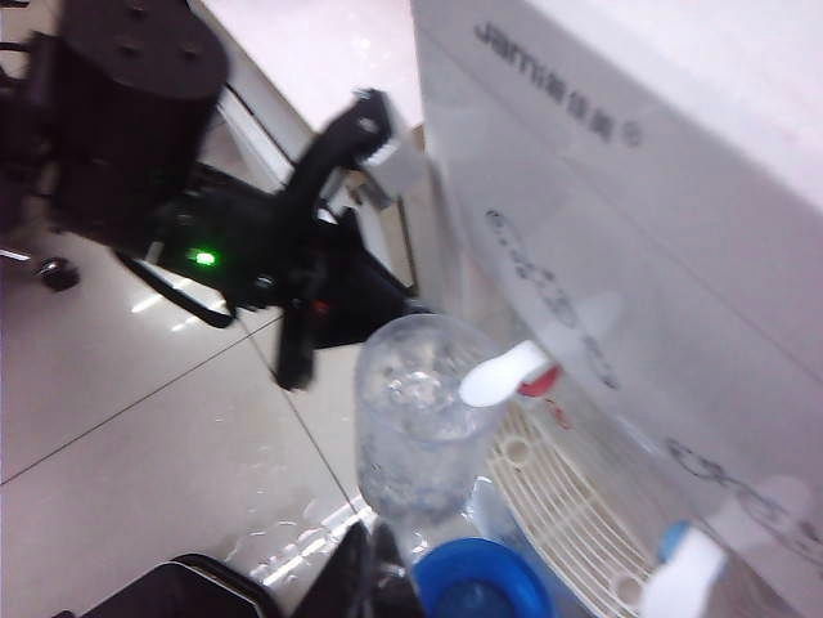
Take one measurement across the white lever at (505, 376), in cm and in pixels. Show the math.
Physical size ≈ 1.8 cm
Endpoints: (493, 358), (515, 392)
Size in the image = sqrt((515 - 493)^2 + (392 - 358)^2) = 40 px
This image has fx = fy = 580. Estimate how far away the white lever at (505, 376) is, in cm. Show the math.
Distance = focal length * physical size / size in the image = 580 * 1.8 / 40 = 26.1 cm
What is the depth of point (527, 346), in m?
0.278
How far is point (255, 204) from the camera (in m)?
0.282
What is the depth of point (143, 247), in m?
0.271
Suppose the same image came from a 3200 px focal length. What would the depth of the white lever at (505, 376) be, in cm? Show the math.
Distance = focal length * physical size / size in the image = 3200 * 1.8 / 40 = 144.0 cm
